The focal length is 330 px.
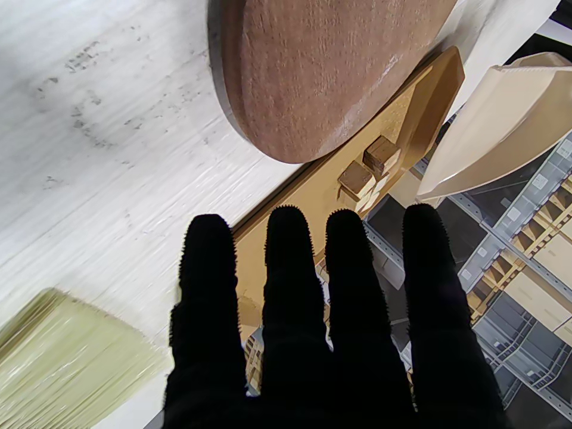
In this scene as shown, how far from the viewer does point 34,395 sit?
0.21 meters

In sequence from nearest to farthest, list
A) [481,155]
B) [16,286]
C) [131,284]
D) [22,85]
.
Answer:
[22,85] → [16,286] → [131,284] → [481,155]

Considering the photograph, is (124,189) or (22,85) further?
(124,189)

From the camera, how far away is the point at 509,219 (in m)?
0.54

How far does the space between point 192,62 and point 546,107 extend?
44.0cm

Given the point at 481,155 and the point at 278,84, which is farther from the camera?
the point at 481,155

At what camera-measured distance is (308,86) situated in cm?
18.5

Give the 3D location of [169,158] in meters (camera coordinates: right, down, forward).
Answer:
(-0.058, -0.028, 0.169)

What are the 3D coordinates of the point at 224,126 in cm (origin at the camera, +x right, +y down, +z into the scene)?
(-3.3, -4.8, 18.1)

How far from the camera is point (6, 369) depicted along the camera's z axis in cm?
17.8

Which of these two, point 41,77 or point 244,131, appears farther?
point 244,131

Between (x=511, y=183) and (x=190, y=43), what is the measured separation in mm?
606

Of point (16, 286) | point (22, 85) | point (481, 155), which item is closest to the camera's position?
point (22, 85)

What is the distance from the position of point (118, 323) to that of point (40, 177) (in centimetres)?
13.6

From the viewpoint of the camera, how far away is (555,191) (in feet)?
1.73

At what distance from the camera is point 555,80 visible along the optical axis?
363 mm

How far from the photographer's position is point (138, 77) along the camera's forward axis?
13.0 centimetres

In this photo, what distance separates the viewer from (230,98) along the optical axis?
0.16 meters

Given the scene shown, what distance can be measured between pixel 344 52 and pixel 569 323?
2.010 ft

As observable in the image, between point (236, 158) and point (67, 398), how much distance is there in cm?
20.2

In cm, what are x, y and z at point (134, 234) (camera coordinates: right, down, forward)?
(-8.4, 1.1, 18.8)

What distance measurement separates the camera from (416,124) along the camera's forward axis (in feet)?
1.33

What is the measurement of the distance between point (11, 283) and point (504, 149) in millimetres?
502
